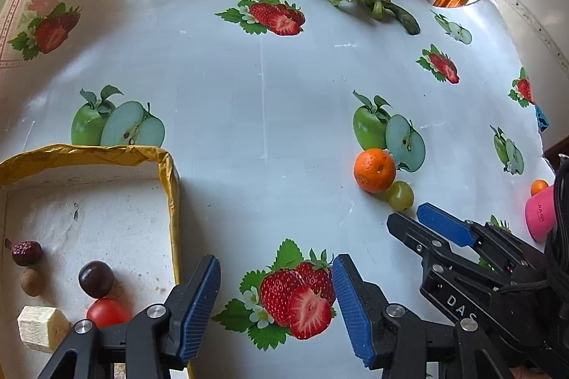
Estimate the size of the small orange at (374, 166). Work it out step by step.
Physical size: about 3.5 cm
Opposite edges: (374, 148), (374, 193)
Apparent size = 193 - 148 = 45 px
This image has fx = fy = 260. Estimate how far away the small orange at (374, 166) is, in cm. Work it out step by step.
Depth = focal length * physical size / apparent size = 260 * 3.5 / 45 = 20.2 cm
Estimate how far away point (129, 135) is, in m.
0.182
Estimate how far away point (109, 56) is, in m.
0.183
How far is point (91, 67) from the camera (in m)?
0.178
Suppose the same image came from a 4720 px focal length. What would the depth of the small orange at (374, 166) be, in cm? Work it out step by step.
Depth = focal length * physical size / apparent size = 4720 * 3.5 / 45 = 367.1 cm
